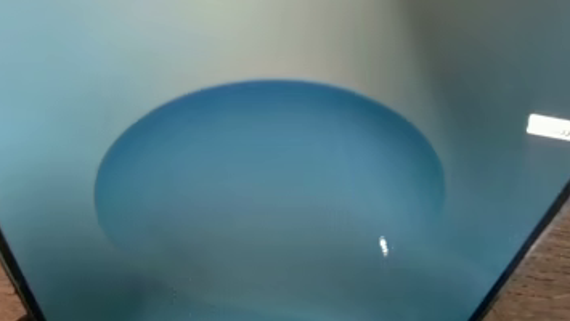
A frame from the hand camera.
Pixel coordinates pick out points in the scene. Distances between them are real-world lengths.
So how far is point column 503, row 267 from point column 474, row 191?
0.017 metres
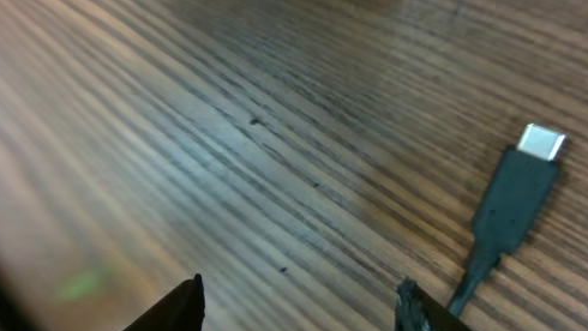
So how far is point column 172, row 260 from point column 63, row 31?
0.116 metres
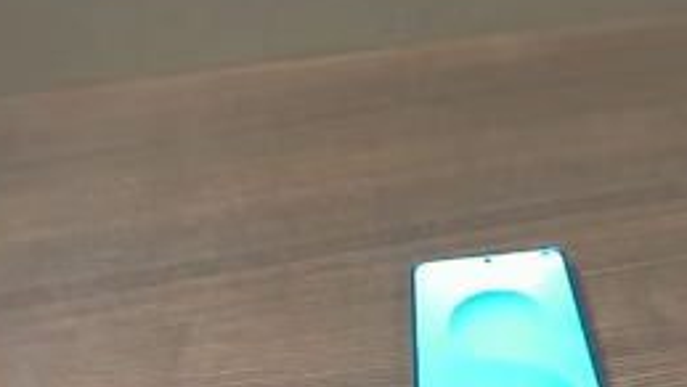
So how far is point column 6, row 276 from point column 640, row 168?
0.327 metres
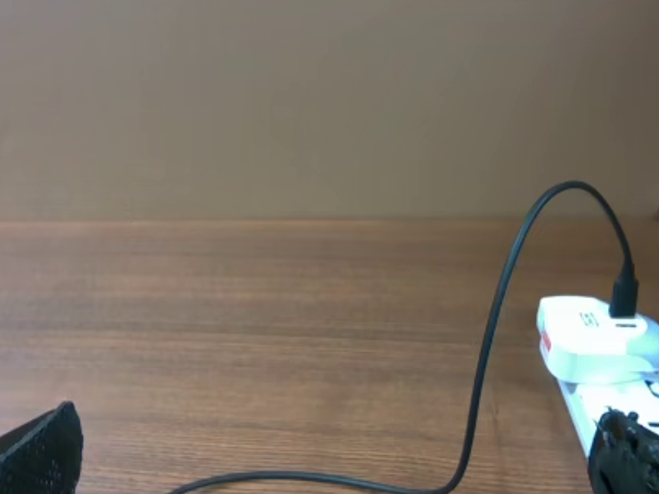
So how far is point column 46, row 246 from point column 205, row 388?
0.341 metres
